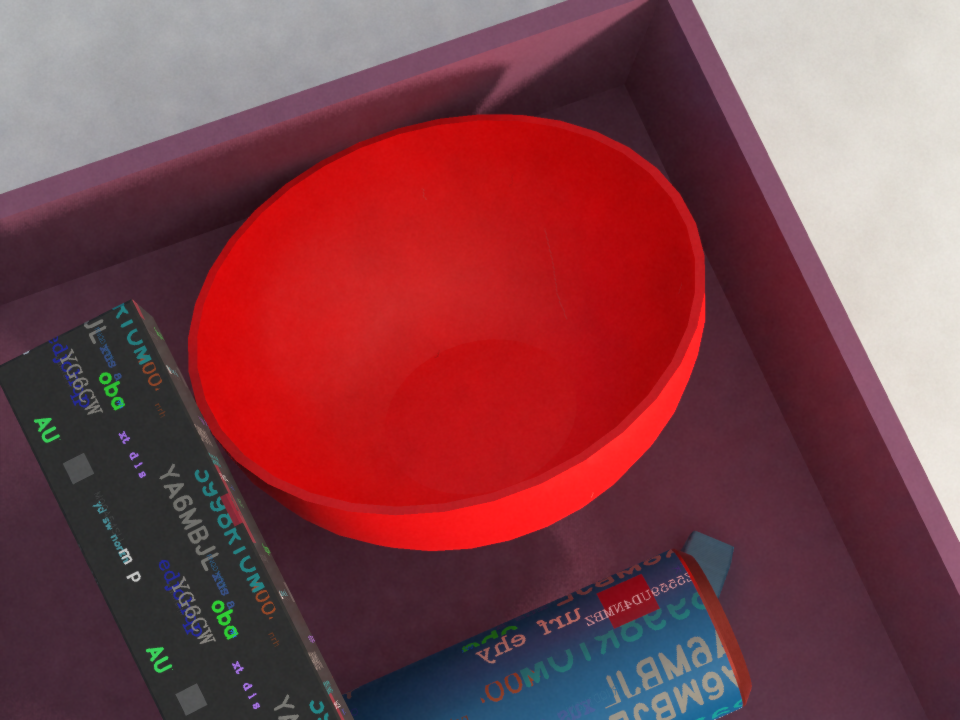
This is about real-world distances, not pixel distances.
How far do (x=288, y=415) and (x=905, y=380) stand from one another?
220mm

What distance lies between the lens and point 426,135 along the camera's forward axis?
2.132ft

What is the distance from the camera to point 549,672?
573 mm

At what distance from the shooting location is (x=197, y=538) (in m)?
0.54

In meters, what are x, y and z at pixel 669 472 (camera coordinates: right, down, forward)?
(0.065, 0.039, 0.663)

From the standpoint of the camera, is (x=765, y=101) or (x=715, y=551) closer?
(x=715, y=551)

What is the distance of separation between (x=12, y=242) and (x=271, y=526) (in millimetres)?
126

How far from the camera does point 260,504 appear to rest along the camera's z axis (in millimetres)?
645

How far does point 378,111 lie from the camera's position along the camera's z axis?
0.63 metres

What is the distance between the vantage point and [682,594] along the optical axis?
578 mm

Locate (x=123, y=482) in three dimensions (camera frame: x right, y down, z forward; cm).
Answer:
(-10.0, 3.4, 54.2)

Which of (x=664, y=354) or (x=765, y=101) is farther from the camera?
(x=765, y=101)

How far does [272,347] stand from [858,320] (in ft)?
0.69

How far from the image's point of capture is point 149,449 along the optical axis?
54.3 centimetres

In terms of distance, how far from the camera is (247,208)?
2.184 feet

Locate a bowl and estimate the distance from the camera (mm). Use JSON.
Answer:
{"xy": [451, 330], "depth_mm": 665}

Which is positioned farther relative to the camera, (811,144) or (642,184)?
(811,144)

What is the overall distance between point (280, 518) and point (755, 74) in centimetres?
24.2
